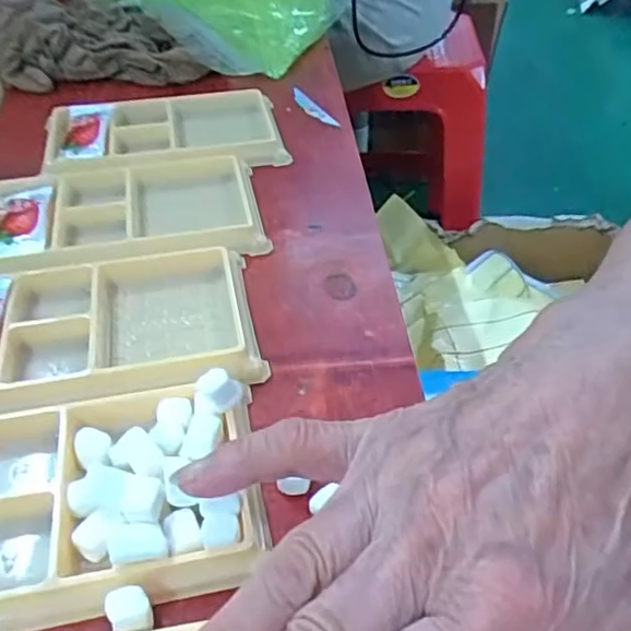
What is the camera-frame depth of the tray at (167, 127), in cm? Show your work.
Opposite edges: (46, 135), (278, 128)
Actual size parallel to the image plane: about 13.3 cm
Size in the image = sqrt((278 - 46)^2 + (135 - 128)^2) = 232 px
Focal length: about 660 px
Depth = focal length * actual size / size in the image = 660 * 13.3 / 232 = 37.8 cm
